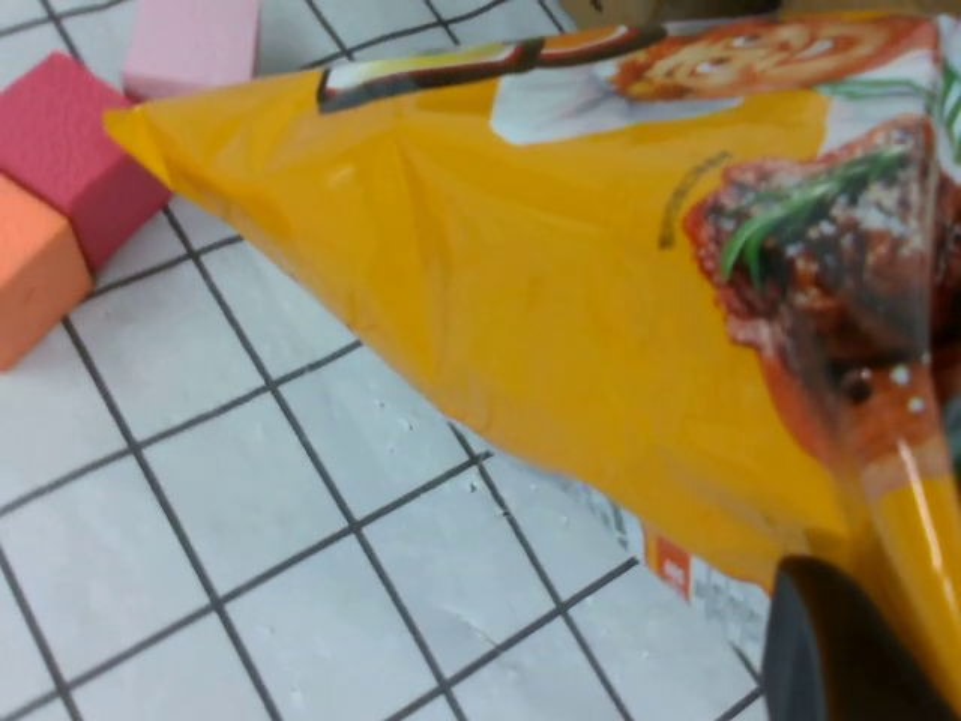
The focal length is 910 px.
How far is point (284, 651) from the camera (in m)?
0.232
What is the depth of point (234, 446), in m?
0.249
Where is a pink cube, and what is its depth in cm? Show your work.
Position in the image: (191, 45)
Edge pixels: (128, 50), (256, 50)
Size in the image = 256 − 128 = 128 px
Real size ≈ 3.4 cm
Distance = focal length × real size ÷ size in the image = 910 × 3.4 ÷ 128 = 24.2 cm
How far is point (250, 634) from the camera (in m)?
0.232
